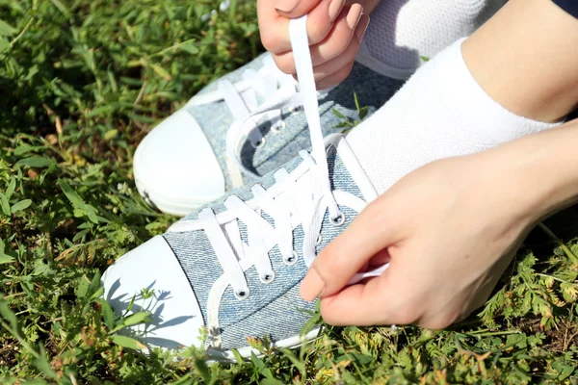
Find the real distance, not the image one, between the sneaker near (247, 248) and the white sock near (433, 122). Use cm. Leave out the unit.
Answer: 14.3
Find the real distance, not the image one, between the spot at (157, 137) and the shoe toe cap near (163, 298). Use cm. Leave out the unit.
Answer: 15.4
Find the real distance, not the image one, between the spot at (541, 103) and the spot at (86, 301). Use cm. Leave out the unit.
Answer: 30.0
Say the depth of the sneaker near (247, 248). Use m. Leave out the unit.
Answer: 0.578
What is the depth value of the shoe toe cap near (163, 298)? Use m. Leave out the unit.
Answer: 0.566
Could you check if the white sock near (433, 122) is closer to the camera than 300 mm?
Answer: no
